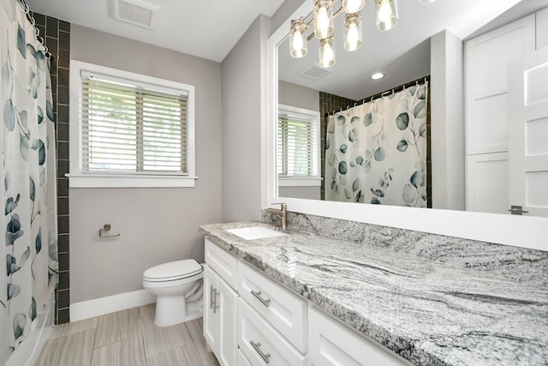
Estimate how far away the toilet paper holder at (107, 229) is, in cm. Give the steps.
Edges: (98, 234), (120, 234)
Physical size ≈ 19.1 cm
Apparent size = 120 - 98 = 22 px
Focal length ≈ 240 px
Depth = focal length * physical size / apparent size = 240 * 19.1 / 22 = 208.4 cm
